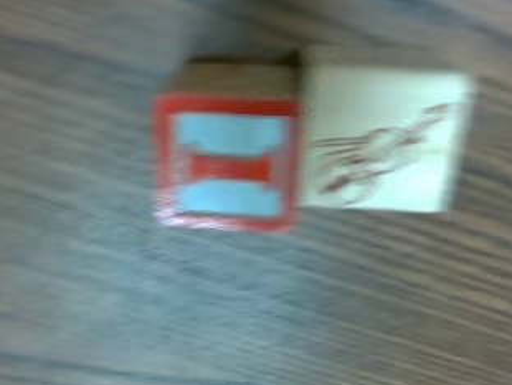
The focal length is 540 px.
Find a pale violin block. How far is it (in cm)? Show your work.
Location: (388, 98)
Edges: (304, 127), (464, 132)
Span in pixels = √((464 - 304)² + (132 - 127)²) = 160 px
True span ≈ 3.1 cm
Depth = focal length · true span / span in pixels = 540 · 3.1 / 160 = 10.5 cm
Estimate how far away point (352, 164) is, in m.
0.109
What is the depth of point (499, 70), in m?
0.126
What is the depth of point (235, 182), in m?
0.112
